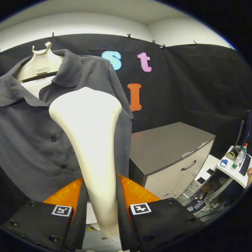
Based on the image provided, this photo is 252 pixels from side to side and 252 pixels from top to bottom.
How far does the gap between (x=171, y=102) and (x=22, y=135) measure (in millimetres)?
1720

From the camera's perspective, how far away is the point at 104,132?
11.7 cm

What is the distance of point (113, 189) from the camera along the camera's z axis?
0.108m

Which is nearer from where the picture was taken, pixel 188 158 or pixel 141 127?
pixel 188 158

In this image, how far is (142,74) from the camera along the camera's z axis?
122.0cm

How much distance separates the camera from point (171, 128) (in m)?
0.732

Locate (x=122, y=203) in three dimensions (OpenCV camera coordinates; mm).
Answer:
(1, 72, 74)

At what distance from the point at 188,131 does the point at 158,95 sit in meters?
0.892

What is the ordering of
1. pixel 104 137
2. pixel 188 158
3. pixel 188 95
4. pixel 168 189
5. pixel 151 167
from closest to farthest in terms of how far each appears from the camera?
pixel 104 137 < pixel 151 167 < pixel 188 158 < pixel 168 189 < pixel 188 95

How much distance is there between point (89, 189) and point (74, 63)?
0.337 meters

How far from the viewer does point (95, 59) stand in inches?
11.94

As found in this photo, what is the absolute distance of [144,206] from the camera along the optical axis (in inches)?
2.54

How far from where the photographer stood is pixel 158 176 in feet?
1.303

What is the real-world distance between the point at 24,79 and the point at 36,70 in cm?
4.6

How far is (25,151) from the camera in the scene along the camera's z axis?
0.222 metres

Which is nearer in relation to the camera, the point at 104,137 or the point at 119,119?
the point at 104,137

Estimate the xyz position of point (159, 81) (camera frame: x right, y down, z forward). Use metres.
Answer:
(0.466, -0.667, 1.373)
